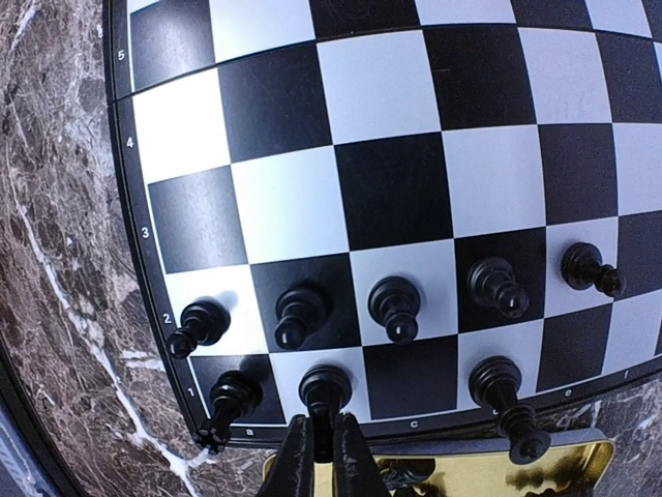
fingertip distance (the shiny gold tray @ x=455, y=478) = 10 cm
